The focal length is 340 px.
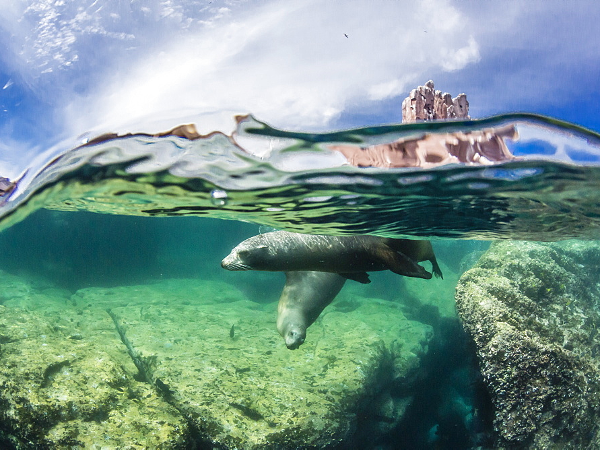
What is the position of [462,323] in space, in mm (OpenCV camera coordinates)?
(4365, 2648, 9296)

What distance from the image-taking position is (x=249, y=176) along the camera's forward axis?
4.79 metres

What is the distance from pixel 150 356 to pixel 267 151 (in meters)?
6.60

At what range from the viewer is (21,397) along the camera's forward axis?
570 centimetres

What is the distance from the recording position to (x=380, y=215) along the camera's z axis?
6.55 m

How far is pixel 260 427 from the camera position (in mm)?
6264

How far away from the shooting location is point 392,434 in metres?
8.84

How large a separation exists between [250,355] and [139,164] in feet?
21.3

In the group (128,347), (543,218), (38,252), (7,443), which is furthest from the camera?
(38,252)

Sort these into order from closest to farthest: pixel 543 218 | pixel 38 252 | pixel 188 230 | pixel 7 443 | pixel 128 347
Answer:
pixel 7 443 → pixel 543 218 → pixel 128 347 → pixel 38 252 → pixel 188 230

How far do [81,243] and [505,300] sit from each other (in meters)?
21.6

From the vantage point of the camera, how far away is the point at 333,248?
4.71 metres

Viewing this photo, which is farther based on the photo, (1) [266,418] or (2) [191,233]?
(2) [191,233]

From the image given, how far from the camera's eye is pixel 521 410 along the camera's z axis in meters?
7.45

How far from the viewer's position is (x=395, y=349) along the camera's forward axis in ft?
35.1

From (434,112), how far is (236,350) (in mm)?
8038

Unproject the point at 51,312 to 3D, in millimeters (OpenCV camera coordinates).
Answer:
(-8622, 3046, 11611)

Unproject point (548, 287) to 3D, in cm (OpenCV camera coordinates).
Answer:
(727, 185, 1022)

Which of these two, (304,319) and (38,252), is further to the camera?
(38,252)

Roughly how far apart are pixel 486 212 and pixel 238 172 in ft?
15.6

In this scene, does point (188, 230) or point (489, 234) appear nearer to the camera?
point (489, 234)

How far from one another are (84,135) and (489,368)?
8980 mm

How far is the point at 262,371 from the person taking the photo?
8267 millimetres
